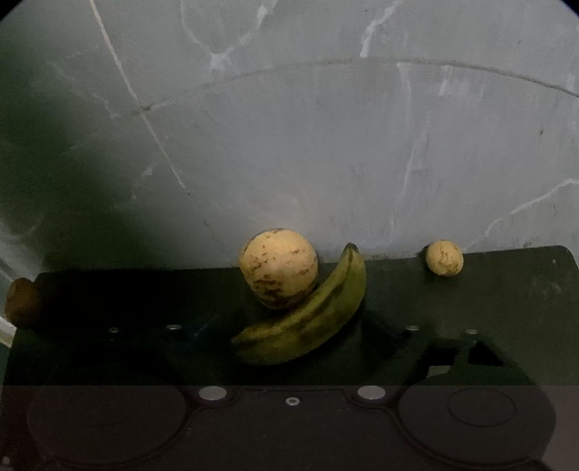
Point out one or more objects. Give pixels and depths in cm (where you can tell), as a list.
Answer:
- grey marbled tabletop [289,145]: 15.0 cm
- brownish round fruit [21,300]
- round pale speckled melon-like fruit [278,268]: 16.7 cm
- curved yellow-green banana [308,319]: 15.4 cm
- small tan nut-like ball [444,257]: 18.0 cm
- dark green mat [506,289]: 17.7 cm

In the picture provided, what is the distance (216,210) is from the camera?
19.1 centimetres

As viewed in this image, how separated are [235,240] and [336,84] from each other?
14.0 centimetres

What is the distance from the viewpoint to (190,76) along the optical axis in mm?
119

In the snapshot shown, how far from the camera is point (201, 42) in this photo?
0.342ft

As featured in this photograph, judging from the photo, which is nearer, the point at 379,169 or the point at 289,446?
the point at 289,446

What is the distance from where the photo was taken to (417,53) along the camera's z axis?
101mm

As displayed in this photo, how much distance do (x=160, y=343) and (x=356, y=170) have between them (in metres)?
0.141

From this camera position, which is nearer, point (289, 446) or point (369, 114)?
point (289, 446)

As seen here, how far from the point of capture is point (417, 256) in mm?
213

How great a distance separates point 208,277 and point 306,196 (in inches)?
4.76

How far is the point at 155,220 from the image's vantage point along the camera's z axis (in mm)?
202

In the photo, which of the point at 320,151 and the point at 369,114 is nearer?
the point at 369,114

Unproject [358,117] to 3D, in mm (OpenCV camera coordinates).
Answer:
(35, -72, 134)

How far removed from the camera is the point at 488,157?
0.455 feet

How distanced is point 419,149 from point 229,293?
0.592 feet

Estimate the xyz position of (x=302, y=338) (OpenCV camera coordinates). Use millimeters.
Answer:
(5, 53, 152)

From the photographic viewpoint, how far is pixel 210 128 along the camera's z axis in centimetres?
14.3
